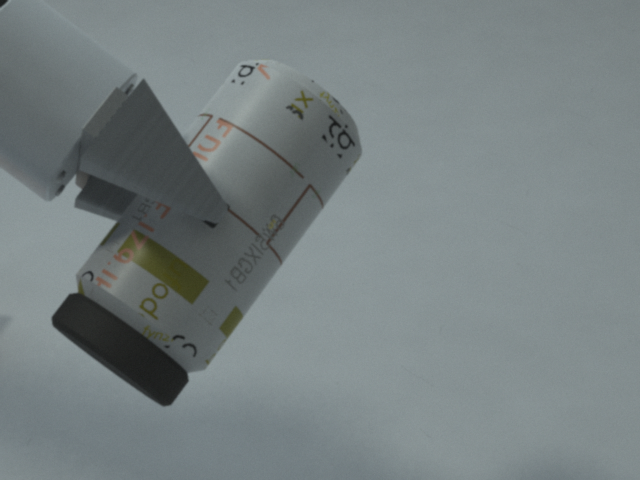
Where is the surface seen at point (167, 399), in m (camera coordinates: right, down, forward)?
(-0.056, 0.058, 0.481)

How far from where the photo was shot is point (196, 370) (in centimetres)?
49.2

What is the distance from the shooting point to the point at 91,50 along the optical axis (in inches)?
18.56

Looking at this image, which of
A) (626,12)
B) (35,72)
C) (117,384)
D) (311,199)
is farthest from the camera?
(626,12)

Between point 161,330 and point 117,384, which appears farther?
point 117,384

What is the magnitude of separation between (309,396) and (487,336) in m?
0.11

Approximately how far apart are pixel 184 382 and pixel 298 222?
7.3cm

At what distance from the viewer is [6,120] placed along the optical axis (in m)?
0.46

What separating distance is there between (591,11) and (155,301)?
0.77 metres

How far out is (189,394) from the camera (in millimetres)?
718

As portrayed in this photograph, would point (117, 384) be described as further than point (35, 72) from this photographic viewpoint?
Yes

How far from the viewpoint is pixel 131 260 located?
1.549 feet

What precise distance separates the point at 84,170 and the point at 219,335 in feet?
0.26

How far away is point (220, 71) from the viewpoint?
1.08 m

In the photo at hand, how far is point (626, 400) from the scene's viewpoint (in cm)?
69.4

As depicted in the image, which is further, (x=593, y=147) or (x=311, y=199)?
(x=593, y=147)

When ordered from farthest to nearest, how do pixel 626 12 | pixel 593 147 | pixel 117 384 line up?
pixel 626 12 → pixel 593 147 → pixel 117 384

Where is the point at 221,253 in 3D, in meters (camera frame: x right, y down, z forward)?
(-0.036, 0.005, 0.475)

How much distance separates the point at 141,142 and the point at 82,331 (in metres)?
0.07

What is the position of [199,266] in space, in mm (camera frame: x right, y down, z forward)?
(-43, 10, 472)

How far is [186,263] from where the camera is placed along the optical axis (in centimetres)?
47.1

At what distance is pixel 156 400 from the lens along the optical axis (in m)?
0.49

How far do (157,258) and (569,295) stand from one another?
1.222 ft
